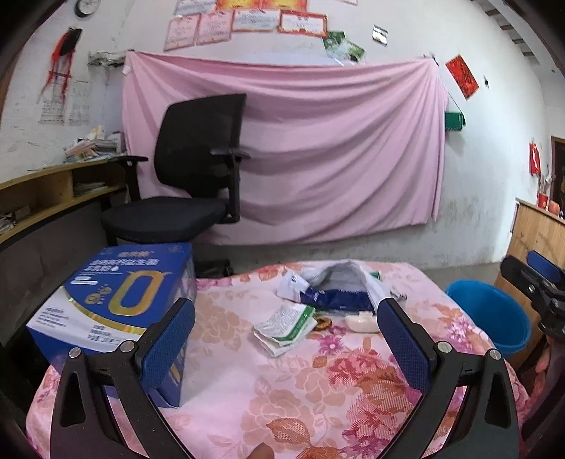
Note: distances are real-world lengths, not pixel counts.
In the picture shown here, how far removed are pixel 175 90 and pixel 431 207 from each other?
164.5 centimetres

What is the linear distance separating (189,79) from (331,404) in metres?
1.252

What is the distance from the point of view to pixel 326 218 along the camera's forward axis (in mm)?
1129

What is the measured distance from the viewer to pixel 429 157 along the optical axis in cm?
103.3

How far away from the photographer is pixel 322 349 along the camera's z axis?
0.655ft

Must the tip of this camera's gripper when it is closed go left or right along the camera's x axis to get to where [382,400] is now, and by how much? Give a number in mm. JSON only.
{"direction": "right", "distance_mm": 86}

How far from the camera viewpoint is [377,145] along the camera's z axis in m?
1.038

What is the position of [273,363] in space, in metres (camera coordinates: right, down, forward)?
(-0.009, 0.120, 0.183)

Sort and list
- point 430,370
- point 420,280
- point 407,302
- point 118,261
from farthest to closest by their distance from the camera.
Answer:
point 420,280, point 407,302, point 118,261, point 430,370

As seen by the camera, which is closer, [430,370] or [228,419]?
[430,370]

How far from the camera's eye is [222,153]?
57.8 cm

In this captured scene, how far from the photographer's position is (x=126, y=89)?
2.311 feet

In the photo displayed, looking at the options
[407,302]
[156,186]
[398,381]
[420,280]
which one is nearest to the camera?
[398,381]

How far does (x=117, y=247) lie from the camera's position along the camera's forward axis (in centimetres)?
23.4

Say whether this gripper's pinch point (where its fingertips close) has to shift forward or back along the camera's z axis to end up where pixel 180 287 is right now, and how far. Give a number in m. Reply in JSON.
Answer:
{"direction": "forward", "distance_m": 0.067}

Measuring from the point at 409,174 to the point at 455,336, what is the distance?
110.9 cm

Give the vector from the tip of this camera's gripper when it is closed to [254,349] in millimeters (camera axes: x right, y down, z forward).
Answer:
(-29, 78, 68)

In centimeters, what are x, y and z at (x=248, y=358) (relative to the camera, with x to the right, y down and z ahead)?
(-3.4, 11.7, 18.7)

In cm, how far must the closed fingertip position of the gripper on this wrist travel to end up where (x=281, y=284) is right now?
19.1

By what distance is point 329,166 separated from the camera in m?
1.056

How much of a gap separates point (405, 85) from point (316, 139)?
70.1 cm

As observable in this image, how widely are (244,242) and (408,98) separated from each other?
1.286 metres

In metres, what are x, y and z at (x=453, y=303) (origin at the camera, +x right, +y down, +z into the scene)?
(0.290, 0.112, 0.274)

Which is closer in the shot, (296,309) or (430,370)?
(430,370)

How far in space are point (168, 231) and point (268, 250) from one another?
0.760 metres

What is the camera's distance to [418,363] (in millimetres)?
57

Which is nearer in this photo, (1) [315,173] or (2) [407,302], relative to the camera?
(2) [407,302]
